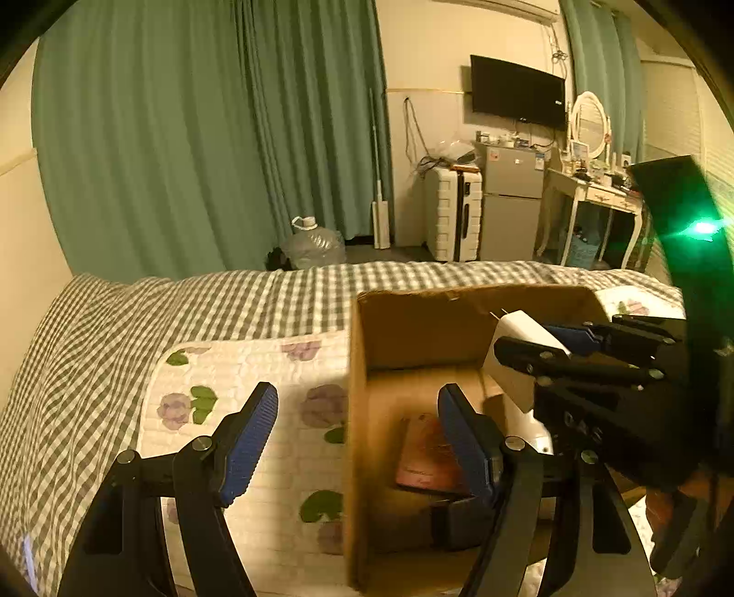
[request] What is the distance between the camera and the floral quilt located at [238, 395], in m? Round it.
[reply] 0.26
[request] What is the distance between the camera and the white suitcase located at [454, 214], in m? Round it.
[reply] 1.47
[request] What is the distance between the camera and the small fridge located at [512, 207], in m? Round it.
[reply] 1.42
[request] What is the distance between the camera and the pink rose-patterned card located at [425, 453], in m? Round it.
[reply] 0.21
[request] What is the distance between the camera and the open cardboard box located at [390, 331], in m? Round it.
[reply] 0.22
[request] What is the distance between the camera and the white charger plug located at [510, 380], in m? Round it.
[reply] 0.16
